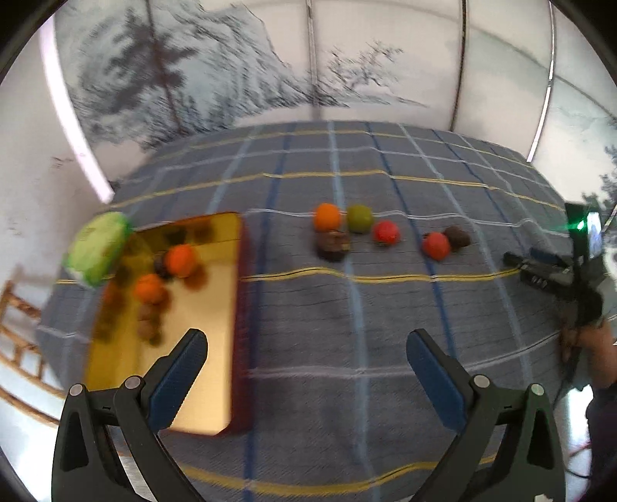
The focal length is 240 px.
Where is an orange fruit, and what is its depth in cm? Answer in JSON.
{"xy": [326, 220], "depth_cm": 28.7}
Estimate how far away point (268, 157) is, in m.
0.46
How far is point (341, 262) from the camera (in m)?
0.27
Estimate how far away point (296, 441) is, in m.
0.16
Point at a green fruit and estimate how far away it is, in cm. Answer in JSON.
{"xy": [358, 215], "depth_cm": 28.3}
